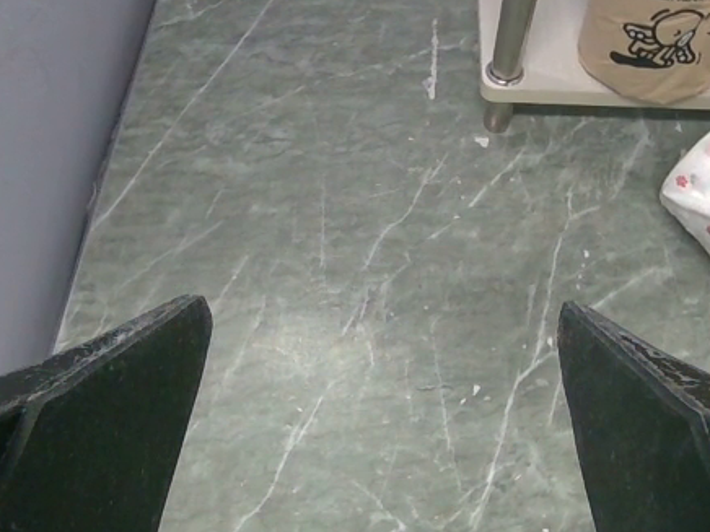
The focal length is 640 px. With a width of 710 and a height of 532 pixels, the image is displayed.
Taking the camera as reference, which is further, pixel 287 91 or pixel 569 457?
pixel 287 91

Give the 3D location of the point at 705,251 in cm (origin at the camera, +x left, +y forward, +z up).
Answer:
(-28.4, 49.3, 1.2)

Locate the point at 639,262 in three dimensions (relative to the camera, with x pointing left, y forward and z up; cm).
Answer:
(-22.7, 49.3, 0.2)

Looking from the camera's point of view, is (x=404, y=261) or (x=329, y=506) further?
(x=404, y=261)

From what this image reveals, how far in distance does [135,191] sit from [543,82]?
35.0cm

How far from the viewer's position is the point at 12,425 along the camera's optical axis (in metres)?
0.08

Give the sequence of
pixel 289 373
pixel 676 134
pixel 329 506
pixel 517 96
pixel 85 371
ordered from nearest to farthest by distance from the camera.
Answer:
pixel 85 371 < pixel 329 506 < pixel 289 373 < pixel 517 96 < pixel 676 134

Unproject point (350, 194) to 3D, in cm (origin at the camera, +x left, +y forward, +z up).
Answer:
(0.3, 53.7, 6.1)

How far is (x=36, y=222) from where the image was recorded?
0.49 metres

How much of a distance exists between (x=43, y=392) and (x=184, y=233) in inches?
17.83

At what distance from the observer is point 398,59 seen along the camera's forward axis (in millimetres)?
603

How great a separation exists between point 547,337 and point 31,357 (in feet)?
1.26

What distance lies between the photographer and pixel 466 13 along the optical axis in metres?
0.62

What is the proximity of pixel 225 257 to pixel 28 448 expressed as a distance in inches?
17.45

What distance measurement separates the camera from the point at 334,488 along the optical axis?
43.4cm

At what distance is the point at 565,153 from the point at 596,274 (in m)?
0.12

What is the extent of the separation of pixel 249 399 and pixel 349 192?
186 millimetres

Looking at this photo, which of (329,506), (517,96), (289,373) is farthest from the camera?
(517,96)

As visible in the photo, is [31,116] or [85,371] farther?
[31,116]

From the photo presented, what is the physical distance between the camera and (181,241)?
1.728ft

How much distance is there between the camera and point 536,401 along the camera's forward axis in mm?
450

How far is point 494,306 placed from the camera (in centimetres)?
48.5

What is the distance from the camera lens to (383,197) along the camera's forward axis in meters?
0.53
